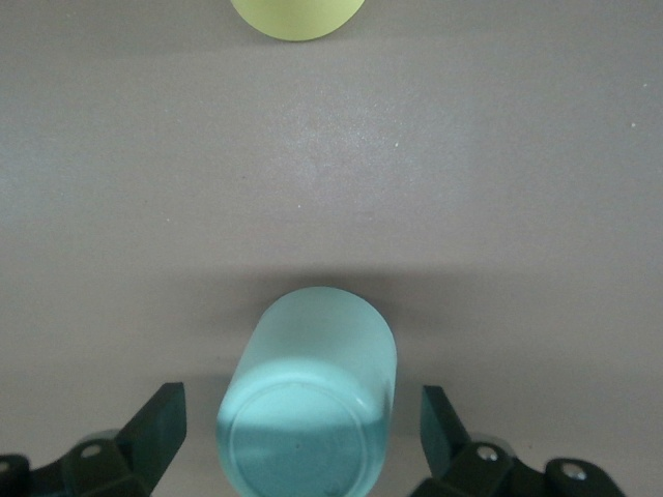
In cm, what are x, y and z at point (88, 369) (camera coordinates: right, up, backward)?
(-13.4, -6.5, -21.6)

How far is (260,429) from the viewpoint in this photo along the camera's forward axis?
124mm

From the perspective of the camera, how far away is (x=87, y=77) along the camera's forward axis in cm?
20.4

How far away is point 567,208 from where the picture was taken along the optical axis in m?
0.193

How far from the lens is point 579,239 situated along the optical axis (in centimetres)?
19.4

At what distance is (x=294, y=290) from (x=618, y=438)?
0.179 metres

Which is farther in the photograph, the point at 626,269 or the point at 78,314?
the point at 78,314

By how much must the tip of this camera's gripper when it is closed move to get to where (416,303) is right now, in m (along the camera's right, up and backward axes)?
(0.052, 0.033, -0.038)

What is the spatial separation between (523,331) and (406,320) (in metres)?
0.058

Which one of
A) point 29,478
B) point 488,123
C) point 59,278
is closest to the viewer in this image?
point 29,478

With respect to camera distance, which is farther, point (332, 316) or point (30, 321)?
point (30, 321)

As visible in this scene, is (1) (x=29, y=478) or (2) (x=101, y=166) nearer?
(1) (x=29, y=478)

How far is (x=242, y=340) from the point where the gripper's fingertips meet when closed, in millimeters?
60

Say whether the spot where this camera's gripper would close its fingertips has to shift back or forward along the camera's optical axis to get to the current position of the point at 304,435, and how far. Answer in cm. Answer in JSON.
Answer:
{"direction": "back", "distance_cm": 4.1}

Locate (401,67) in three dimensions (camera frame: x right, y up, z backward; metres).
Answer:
(0.033, 0.088, -0.193)

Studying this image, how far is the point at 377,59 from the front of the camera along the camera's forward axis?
7.63 inches

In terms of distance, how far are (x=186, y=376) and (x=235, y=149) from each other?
4.81 inches

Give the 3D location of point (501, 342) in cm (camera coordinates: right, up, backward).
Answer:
(8.4, -4.6, -20.0)

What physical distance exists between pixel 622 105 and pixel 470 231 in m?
0.091

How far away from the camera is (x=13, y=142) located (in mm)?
209

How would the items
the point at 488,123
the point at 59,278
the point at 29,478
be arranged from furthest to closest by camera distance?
the point at 59,278 → the point at 488,123 → the point at 29,478

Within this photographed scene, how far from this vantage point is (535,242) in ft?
0.640

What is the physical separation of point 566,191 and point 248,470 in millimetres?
183

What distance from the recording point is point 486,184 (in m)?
0.195

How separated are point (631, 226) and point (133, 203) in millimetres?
249

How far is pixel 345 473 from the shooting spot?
0.405ft

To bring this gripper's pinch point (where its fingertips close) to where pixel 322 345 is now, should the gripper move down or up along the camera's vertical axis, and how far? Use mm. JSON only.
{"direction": "up", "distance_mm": 27}
